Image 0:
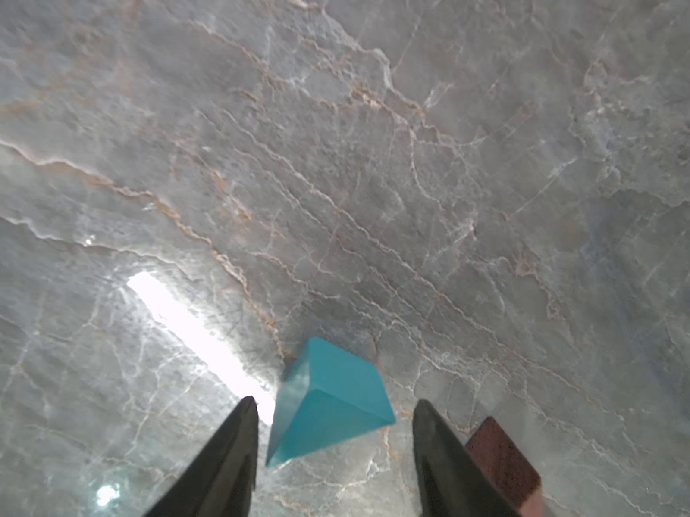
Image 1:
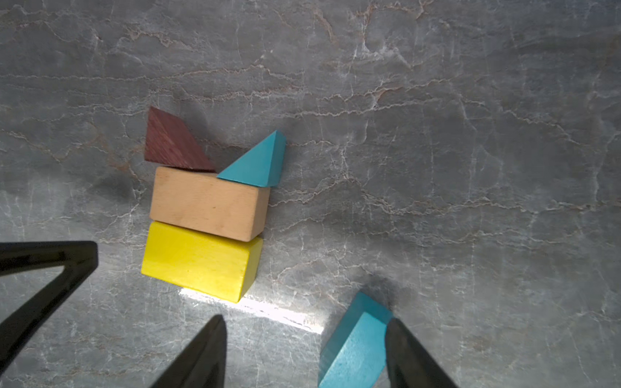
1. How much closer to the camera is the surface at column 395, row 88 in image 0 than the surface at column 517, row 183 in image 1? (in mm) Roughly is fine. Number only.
51
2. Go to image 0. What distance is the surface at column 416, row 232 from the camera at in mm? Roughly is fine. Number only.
114
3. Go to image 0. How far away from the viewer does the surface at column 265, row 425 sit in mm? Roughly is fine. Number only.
119
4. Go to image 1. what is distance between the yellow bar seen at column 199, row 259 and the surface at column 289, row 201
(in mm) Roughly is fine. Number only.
62
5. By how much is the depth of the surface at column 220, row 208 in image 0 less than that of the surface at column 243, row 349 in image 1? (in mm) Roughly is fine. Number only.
68
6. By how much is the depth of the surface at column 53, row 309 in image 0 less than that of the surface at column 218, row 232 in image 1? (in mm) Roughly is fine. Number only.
38
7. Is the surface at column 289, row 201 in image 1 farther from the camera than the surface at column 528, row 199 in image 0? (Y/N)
Y
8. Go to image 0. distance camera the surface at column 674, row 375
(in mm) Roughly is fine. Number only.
147
